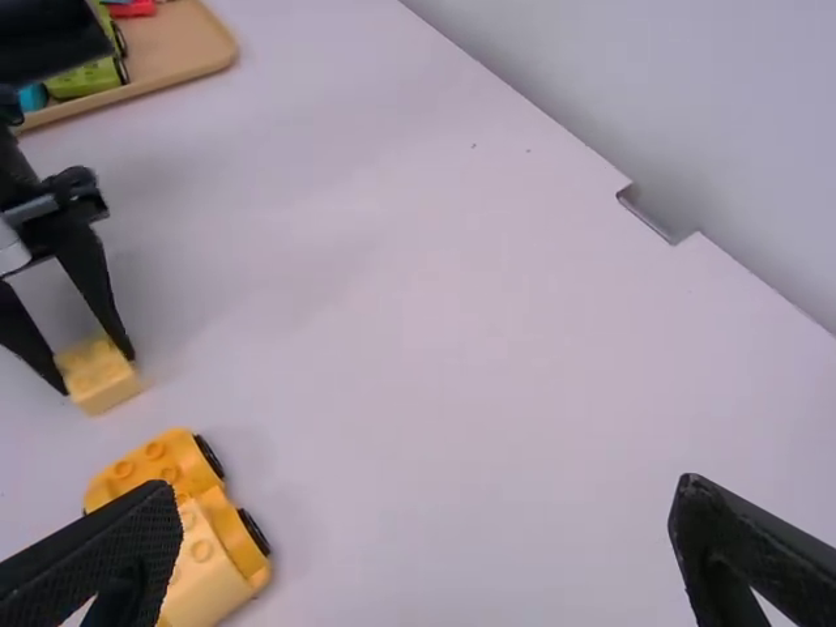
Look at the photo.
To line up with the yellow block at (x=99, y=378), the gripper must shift left.
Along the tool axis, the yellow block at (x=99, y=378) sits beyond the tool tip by 17 cm.
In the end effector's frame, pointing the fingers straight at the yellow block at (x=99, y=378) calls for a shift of 18 cm to the left and 8 cm down.
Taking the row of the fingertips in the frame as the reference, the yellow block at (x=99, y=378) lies above it.
